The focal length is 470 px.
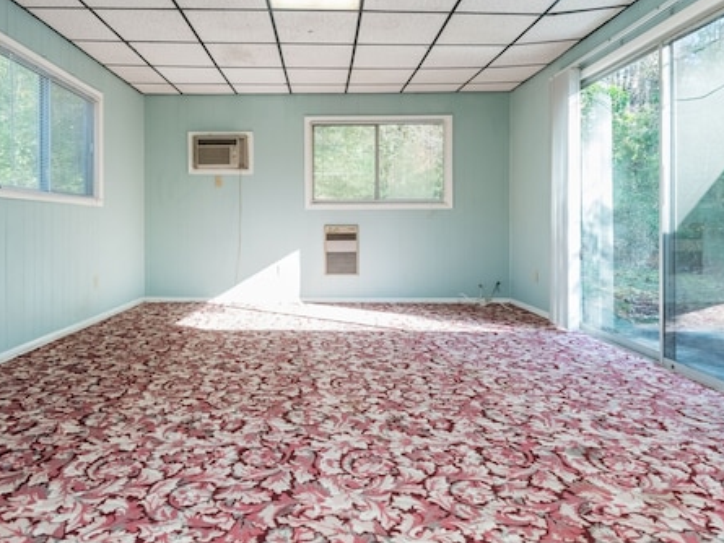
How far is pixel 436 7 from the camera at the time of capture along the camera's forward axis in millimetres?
3585

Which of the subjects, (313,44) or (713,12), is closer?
(713,12)

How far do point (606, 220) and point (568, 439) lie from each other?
8.63ft

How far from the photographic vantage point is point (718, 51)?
303 centimetres

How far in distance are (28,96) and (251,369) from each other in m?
2.89

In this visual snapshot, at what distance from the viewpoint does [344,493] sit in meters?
1.76

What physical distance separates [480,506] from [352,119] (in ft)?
16.8

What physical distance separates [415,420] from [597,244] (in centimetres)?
289

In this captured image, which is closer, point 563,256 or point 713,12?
point 713,12

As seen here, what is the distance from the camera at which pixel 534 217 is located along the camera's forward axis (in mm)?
5494

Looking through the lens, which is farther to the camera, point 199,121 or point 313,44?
point 199,121

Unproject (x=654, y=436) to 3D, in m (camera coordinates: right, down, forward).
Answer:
(1.36, 0.76, 2.37)

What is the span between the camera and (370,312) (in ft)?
17.8

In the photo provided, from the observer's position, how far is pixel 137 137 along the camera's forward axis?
5.61 metres

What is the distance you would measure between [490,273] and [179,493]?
519 cm

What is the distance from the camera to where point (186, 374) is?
307 cm

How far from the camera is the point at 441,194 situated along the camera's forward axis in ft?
20.3

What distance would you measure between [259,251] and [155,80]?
2413 mm

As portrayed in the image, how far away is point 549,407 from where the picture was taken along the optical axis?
8.83ft

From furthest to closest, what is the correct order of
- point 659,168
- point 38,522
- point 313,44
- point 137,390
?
point 313,44 → point 659,168 → point 137,390 → point 38,522

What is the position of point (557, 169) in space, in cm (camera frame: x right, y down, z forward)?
(188, -101, 467)

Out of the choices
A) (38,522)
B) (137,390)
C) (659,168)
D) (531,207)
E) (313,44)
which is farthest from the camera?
(531,207)

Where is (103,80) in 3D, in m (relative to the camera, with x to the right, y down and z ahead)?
(-2.80, -2.07, 4.67)
